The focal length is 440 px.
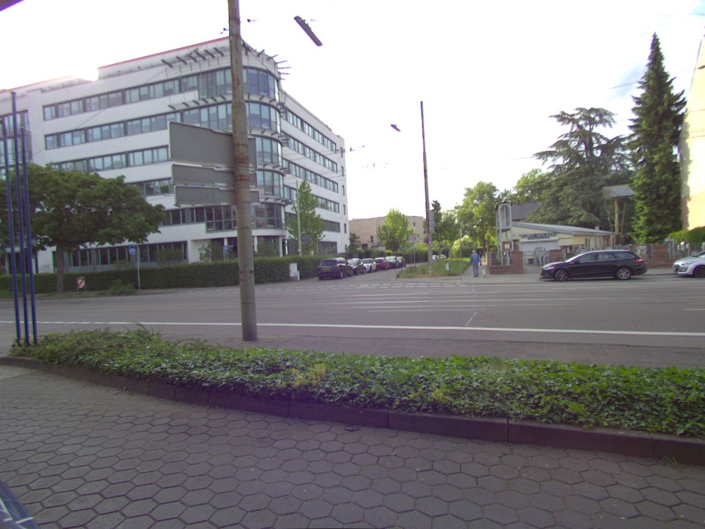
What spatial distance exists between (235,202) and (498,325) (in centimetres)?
659

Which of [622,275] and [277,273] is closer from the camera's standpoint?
[622,275]

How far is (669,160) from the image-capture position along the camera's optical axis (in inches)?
1531

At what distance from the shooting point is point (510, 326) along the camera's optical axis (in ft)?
33.8

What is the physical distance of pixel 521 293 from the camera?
1729 centimetres

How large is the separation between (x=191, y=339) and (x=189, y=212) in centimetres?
3468

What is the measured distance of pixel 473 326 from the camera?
34.2 feet

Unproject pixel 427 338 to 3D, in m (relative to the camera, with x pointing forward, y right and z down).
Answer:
(9.47, 1.59, 1.54)

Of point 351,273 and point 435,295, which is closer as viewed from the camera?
point 435,295

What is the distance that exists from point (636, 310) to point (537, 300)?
3.61m

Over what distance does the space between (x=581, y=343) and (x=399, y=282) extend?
20.3 meters

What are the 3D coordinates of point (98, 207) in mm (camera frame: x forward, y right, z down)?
(30226, -17810, -3852)

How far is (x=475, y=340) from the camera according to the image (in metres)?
8.52

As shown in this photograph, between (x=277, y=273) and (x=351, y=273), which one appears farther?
(x=351, y=273)

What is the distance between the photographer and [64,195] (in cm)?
2876

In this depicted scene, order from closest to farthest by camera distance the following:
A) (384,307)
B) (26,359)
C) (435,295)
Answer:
(26,359)
(384,307)
(435,295)

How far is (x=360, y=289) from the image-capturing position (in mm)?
24011

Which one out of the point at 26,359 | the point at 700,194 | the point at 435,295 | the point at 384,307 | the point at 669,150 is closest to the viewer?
the point at 26,359

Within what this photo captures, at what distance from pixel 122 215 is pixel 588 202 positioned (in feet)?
238

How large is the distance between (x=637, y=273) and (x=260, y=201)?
20.6 m

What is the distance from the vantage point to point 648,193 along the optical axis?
4011 cm

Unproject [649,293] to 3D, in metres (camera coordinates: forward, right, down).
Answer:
(14.88, 9.78, 0.93)

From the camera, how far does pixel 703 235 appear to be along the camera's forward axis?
1212 inches
